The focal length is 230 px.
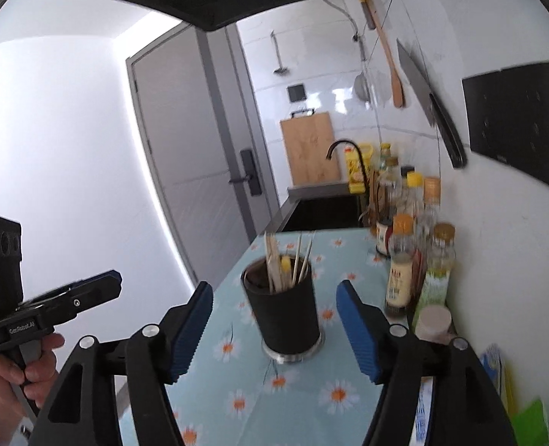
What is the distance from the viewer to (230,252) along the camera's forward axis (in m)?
1.631

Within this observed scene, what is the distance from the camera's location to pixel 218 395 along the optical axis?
1.003 ft

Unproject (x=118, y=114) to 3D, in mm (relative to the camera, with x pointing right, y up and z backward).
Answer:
(-1105, 780, -1253)

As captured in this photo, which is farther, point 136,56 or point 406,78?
point 136,56

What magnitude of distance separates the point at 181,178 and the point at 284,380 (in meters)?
1.449

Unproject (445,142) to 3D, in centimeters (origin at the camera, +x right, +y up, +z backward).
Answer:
(24.1, 11.4, -24.9)

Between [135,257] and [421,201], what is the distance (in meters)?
1.659

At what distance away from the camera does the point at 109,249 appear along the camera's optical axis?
1233mm

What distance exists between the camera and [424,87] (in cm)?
27.4

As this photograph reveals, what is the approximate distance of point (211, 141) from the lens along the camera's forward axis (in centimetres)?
132.2

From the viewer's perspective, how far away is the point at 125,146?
4.428ft

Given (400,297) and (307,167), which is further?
(307,167)

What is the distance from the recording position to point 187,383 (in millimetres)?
332

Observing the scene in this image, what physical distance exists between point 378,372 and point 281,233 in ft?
2.677

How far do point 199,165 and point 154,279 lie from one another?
916 millimetres

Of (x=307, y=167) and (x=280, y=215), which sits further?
(x=307, y=167)

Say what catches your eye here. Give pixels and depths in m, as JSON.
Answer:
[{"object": "chopsticks", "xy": [274, 264], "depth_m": 0.382}, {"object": "cutting board", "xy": [310, 150], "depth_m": 1.144}, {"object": "cloth", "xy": [314, 412], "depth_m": 0.251}]

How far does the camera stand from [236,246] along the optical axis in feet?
5.224
